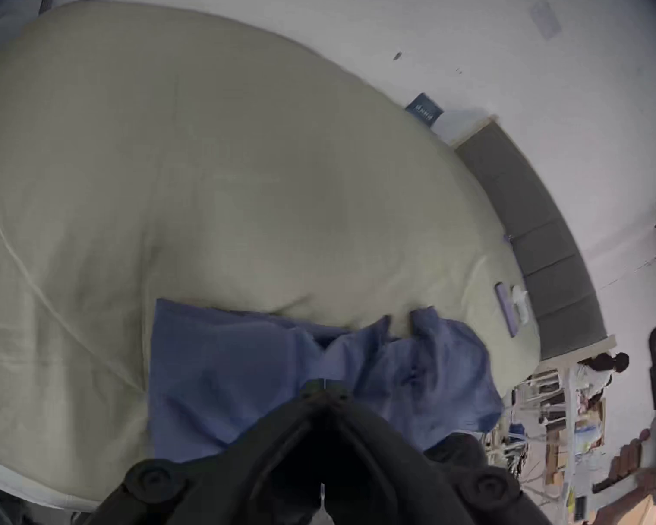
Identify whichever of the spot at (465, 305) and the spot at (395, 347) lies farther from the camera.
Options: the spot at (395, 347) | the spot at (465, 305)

the spot at (465, 305)

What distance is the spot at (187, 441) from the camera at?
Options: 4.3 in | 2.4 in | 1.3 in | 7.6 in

4.3 in

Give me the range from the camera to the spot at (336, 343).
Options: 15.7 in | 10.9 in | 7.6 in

7.6 in

